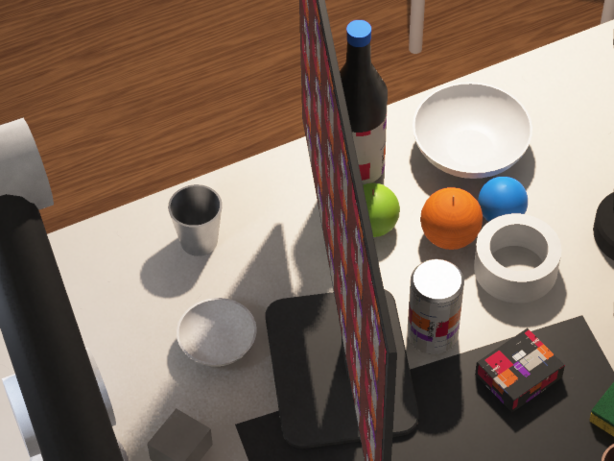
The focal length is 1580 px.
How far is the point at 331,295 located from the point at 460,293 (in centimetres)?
20.2

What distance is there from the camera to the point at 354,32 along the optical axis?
6.354 ft

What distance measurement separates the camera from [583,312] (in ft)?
6.707

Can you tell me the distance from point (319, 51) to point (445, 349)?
0.478 metres

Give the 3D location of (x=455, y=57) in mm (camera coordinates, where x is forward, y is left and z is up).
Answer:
(3278, -308, 359)

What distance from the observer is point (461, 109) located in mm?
2236

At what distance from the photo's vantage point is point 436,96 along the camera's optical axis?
221.7 centimetres

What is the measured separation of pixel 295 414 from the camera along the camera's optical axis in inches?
76.60

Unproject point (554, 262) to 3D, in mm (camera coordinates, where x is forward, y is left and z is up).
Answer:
(2034, -318, -41)

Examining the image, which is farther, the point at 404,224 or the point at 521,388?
the point at 404,224

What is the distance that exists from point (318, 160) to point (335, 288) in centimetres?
15.7

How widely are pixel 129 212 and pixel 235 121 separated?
104.9cm

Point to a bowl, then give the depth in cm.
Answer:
(216, 331), 203.0 cm

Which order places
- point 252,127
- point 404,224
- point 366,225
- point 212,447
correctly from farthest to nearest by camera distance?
point 252,127, point 404,224, point 212,447, point 366,225

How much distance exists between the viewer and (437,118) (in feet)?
7.301

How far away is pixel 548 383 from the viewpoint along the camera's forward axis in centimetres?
196.6

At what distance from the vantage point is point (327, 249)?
6.303 ft

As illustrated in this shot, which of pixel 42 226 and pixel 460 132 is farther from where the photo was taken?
pixel 460 132
